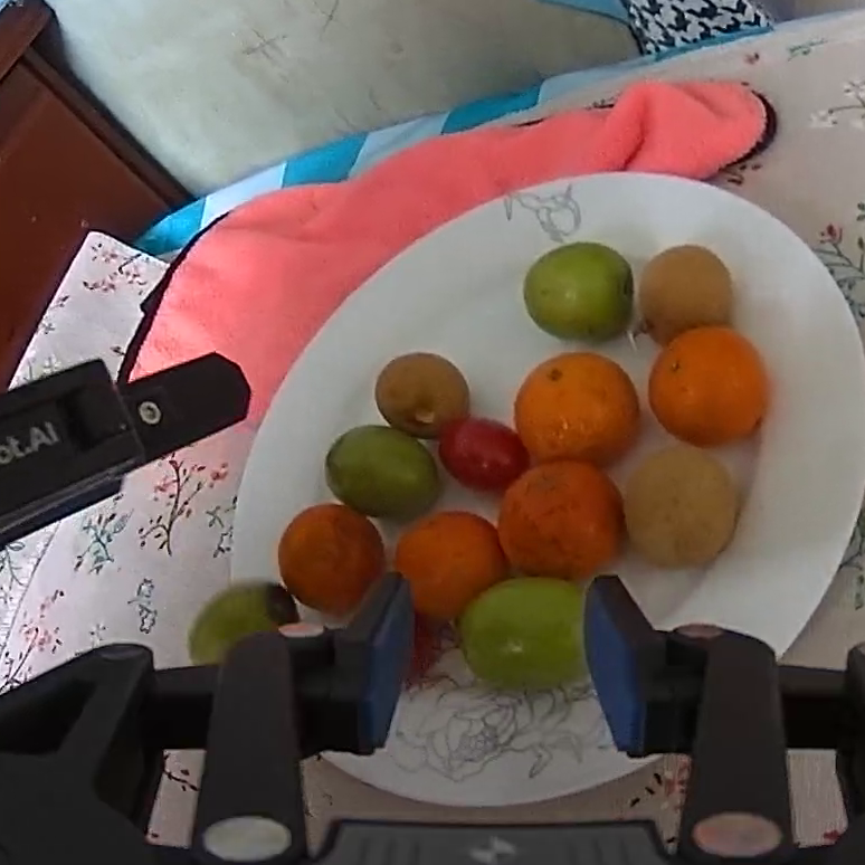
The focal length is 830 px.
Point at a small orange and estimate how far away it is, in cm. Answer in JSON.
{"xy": [710, 380], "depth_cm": 20.1}
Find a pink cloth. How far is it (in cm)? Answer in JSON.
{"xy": [263, 279], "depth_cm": 33.6}
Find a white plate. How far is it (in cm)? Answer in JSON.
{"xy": [467, 743], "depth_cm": 19.6}
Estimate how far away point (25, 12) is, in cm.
40.2
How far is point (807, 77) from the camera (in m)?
0.28
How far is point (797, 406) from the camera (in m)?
0.20
